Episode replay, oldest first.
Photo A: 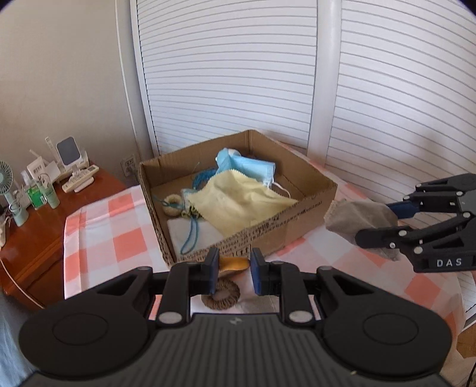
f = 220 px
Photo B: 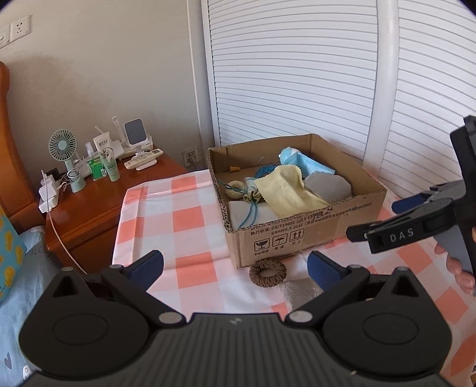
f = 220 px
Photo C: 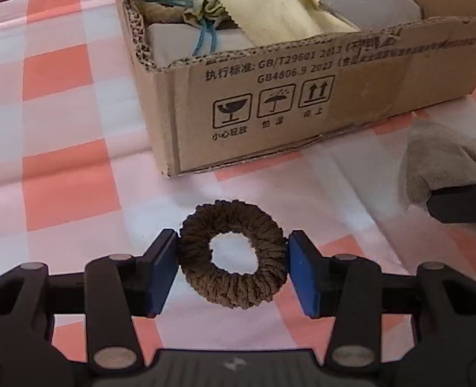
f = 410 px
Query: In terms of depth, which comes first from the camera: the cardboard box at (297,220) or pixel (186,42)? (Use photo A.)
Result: The cardboard box at (297,220).
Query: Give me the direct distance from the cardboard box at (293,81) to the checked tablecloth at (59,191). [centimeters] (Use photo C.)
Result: 14.2cm.
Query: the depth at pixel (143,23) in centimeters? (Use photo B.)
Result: 62.8cm.
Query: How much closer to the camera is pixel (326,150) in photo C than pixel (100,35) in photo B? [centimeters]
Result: 30.9cm.
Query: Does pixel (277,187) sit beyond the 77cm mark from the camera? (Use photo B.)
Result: No.
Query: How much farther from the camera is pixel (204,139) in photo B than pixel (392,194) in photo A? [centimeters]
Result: 65.6cm.
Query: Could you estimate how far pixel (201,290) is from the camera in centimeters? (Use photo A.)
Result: 10.1cm.
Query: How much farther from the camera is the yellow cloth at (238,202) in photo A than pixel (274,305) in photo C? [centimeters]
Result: 15.6cm.
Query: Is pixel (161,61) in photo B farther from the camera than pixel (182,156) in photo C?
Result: Yes.
